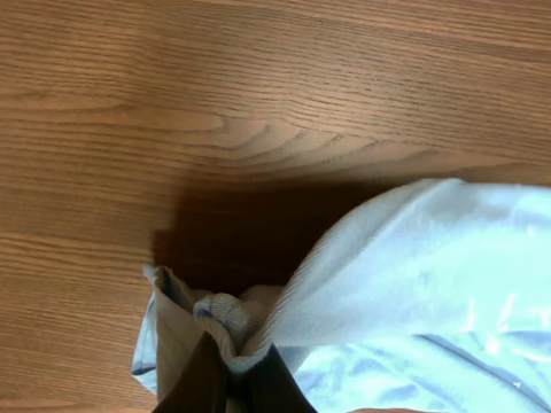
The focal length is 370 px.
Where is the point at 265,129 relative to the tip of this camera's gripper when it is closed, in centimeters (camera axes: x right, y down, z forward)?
(0.1, -10.0, 22.3)

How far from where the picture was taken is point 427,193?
0.331 meters

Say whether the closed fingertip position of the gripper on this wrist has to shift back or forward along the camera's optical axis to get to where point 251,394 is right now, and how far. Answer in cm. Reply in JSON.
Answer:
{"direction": "back", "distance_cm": 3.2}

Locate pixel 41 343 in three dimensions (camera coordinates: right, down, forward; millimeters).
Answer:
(-218, 128, 325)

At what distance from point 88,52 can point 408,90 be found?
267 millimetres

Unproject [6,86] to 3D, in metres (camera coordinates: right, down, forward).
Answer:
(-0.221, -0.099, 0.285)

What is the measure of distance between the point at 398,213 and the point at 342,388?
0.173 meters

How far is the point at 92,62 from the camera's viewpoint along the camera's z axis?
0.954 ft

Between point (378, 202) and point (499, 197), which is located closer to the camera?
point (378, 202)

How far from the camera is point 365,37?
31.5cm

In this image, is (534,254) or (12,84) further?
(534,254)

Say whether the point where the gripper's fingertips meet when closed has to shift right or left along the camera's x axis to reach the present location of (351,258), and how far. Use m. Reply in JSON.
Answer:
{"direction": "right", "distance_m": 0.074}

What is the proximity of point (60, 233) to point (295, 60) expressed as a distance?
0.824 ft

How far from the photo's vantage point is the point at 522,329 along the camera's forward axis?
363mm

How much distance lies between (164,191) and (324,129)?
147 millimetres

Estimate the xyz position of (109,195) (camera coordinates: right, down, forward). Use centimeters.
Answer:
(-14.4, -1.0, 31.0)

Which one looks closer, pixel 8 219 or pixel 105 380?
pixel 8 219

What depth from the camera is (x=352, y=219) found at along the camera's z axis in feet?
1.042

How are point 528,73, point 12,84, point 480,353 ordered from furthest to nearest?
point 480,353 → point 528,73 → point 12,84

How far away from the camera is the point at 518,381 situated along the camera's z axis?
0.371m

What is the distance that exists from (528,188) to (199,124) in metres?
0.299

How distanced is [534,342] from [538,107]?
0.214 metres

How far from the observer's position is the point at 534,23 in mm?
332

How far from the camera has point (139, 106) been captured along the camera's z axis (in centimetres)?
30.1

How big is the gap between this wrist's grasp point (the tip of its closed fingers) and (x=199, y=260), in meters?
0.243

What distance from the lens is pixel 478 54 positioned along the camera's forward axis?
330mm

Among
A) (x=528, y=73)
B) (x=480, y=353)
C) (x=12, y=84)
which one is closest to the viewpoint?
(x=12, y=84)
